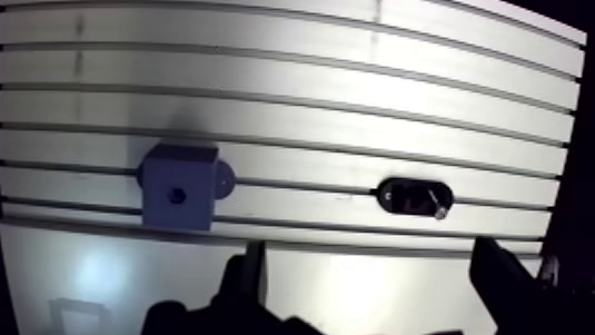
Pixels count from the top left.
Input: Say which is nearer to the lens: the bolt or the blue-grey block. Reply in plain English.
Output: The nearer one is the blue-grey block.
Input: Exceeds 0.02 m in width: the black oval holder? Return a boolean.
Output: True
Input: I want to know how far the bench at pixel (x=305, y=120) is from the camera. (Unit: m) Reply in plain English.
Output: 0.491 m.
